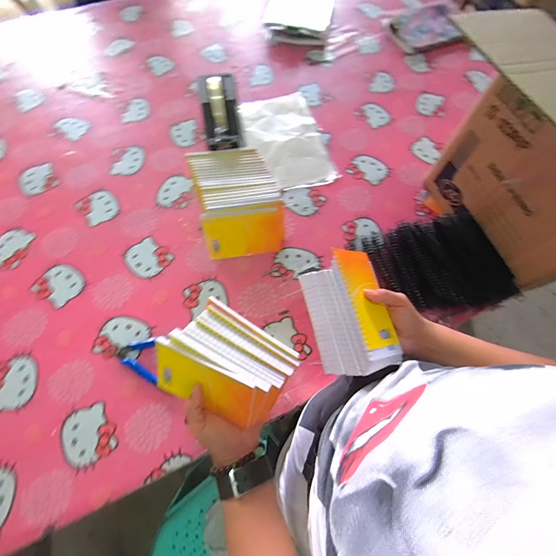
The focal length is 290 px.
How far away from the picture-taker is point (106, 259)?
0.53 meters

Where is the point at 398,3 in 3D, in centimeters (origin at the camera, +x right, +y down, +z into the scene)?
(35.9, -81.7, 85.9)

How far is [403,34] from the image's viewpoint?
2.579 ft

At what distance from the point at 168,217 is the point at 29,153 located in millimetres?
357

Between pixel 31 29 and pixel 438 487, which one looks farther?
pixel 31 29

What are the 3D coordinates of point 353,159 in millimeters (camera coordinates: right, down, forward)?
(166, -260, 634)

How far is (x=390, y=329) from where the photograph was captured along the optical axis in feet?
1.22

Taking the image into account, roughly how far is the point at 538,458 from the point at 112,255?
0.60m

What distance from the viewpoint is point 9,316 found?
0.49 metres

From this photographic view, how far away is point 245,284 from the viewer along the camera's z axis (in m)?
0.52

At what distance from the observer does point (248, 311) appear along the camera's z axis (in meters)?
0.50

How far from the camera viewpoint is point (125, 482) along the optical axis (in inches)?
15.94

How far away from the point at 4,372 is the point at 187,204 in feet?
1.34

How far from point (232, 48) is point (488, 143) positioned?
2.297ft

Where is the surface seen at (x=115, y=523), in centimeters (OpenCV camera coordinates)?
(-60.6, 91.5, 107.5)

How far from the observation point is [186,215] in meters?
0.57

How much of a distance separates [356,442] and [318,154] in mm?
562

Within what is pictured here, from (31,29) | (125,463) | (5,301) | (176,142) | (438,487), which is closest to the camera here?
(438,487)

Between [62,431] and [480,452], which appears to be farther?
[62,431]

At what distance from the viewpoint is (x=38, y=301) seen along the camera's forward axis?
1.639 ft

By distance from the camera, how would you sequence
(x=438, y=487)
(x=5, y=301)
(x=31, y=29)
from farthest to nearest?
(x=31, y=29), (x=5, y=301), (x=438, y=487)

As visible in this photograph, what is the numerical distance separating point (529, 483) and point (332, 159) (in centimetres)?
60.7

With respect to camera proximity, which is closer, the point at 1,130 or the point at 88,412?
the point at 88,412
